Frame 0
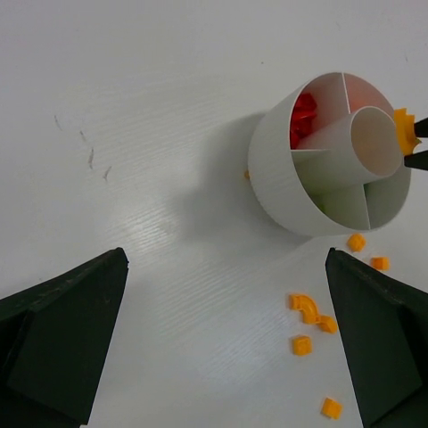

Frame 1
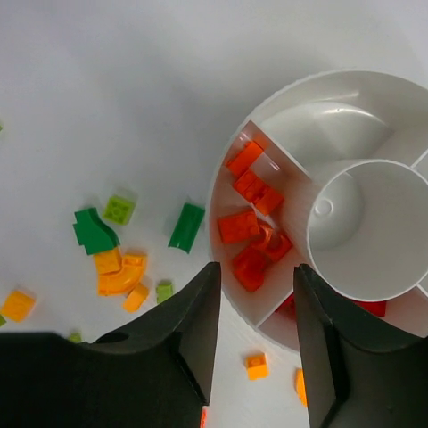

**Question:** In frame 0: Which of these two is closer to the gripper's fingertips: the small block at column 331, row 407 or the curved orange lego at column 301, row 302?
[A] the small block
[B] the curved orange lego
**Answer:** B

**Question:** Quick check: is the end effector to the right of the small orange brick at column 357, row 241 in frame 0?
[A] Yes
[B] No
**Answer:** B

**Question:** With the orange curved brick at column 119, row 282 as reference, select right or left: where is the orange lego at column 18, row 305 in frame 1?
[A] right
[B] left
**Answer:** B

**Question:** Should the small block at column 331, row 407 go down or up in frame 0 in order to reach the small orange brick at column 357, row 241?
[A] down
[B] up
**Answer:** B

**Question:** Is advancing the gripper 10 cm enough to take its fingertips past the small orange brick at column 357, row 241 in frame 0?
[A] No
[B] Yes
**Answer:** A

